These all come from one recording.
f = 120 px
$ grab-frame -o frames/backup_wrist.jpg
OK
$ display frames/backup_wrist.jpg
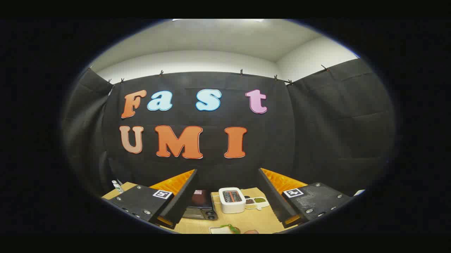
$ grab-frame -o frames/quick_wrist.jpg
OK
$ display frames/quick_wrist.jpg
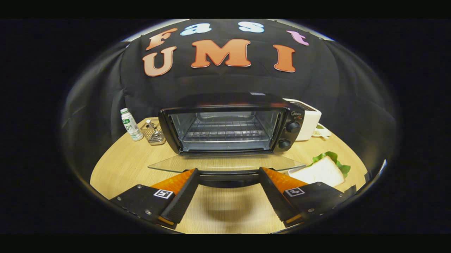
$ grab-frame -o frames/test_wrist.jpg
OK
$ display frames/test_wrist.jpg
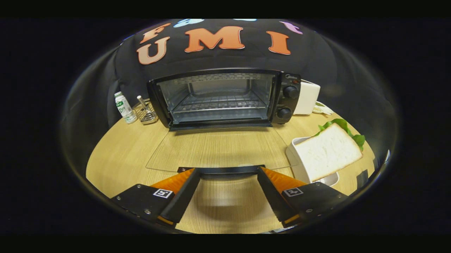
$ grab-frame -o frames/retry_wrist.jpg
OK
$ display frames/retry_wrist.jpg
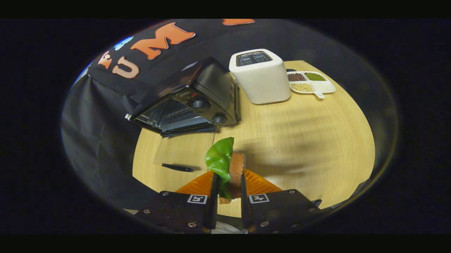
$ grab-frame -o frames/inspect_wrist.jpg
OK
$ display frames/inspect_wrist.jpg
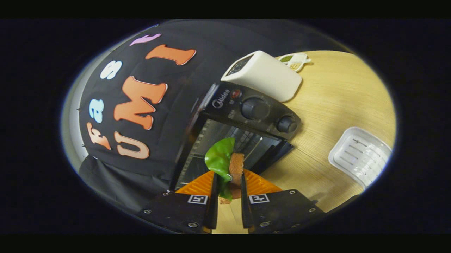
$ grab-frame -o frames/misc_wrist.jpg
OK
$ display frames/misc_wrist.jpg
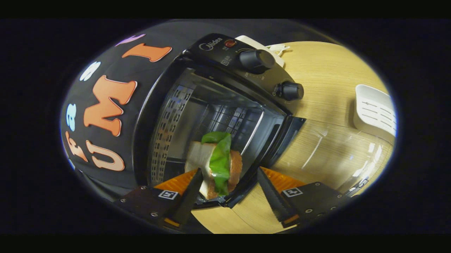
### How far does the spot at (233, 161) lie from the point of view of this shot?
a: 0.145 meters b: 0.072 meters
a

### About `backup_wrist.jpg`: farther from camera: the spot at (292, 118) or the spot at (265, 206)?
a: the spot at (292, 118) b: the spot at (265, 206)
a

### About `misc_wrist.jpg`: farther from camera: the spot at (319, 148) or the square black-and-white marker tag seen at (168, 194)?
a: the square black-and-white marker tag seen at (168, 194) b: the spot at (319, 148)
b

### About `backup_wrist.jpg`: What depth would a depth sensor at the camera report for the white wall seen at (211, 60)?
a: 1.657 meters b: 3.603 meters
a

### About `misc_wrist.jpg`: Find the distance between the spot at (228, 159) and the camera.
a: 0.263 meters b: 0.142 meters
b

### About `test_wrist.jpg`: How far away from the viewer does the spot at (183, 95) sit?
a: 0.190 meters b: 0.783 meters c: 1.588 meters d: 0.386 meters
d

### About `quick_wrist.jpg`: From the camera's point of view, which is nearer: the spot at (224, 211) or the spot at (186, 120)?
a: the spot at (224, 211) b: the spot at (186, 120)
a

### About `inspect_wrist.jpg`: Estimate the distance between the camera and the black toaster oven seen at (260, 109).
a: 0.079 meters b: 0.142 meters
b

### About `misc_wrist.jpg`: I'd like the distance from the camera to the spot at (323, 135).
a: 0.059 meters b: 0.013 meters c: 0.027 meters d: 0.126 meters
d

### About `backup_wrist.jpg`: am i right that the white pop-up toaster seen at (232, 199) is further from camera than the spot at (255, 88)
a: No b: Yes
a

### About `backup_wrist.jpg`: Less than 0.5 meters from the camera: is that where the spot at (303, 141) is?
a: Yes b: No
b

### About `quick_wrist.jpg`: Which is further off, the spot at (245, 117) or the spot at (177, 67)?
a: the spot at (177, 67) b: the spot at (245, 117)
a

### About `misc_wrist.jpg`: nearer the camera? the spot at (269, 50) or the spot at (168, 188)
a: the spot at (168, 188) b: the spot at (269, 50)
a

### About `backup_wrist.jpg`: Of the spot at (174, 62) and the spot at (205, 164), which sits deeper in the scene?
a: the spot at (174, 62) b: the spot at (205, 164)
a

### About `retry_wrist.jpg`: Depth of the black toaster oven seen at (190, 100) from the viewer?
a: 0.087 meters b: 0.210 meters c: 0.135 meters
b

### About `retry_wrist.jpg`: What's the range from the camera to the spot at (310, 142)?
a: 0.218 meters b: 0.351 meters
a

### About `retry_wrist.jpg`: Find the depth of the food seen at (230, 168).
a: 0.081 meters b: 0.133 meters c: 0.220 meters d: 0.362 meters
b

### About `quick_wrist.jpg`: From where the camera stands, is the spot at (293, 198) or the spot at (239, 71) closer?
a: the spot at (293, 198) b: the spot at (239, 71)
a

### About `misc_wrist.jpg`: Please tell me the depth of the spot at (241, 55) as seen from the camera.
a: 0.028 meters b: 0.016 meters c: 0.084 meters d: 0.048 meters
c

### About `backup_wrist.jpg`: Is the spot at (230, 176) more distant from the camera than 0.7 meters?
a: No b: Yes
b

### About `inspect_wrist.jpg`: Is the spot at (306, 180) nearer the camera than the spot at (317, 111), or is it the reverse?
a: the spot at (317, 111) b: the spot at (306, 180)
b

